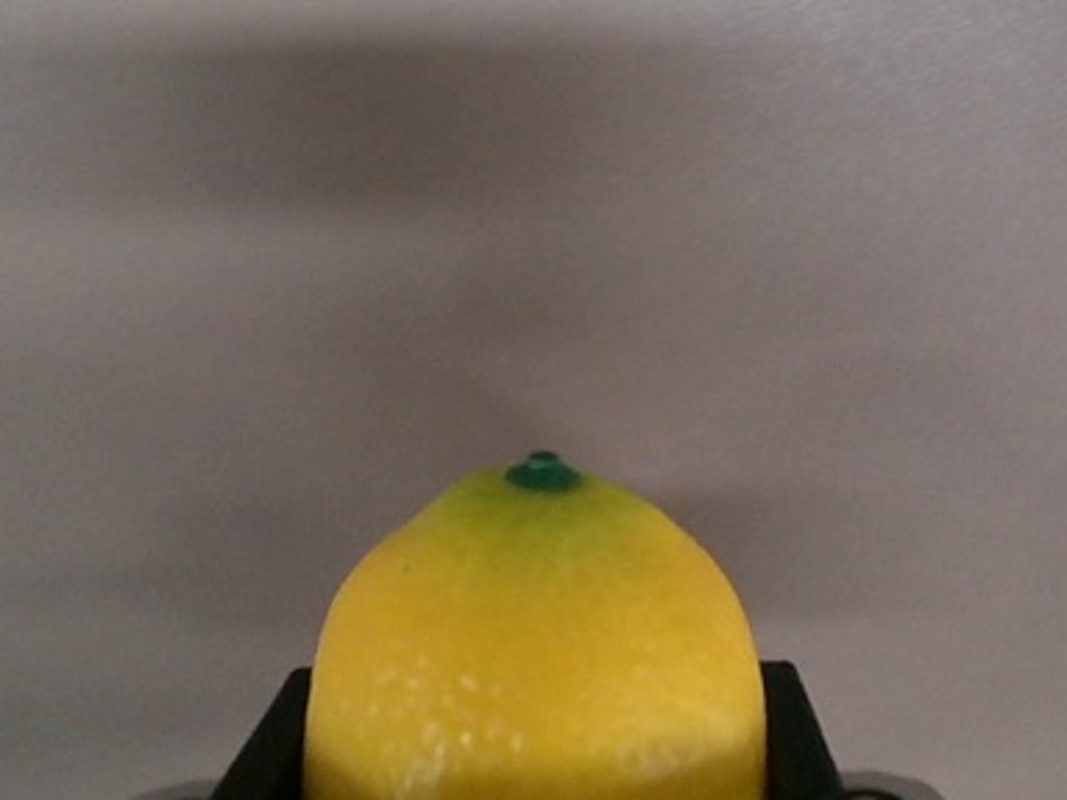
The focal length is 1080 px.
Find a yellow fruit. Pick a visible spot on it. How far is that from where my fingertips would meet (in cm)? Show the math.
Where the fingertips would meet: at (543, 712), depth ≈ 16.4 cm
Yellow fruit: at (536, 717), depth ≈ 11.2 cm
Forward = object depth - fingertip depth = 11.2 - 16.4 = -5.2 cm
Right of the fingertips ≈ 0.3 cm
Down from the fingertips ≈ -1.8 cm
Straight-line distance = √(forward² + right² + down²) = √((-5.2)² + 0.3² + (-1.8)²) = 5.5 cm
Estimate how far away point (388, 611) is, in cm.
12.2
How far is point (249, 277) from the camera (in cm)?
19.1
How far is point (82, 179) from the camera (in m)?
0.186
